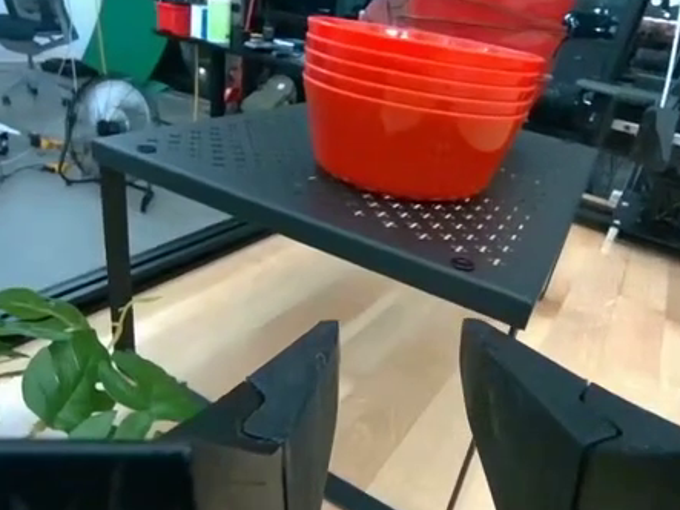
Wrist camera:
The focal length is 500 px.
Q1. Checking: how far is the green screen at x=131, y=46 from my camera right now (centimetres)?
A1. 320.8

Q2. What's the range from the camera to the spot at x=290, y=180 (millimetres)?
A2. 242

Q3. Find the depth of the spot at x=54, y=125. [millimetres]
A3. 3371

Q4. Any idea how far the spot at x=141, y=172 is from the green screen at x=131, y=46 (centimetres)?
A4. 346.0

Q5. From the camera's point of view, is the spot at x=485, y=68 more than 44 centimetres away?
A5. no

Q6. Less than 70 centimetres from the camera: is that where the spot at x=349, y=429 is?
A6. yes

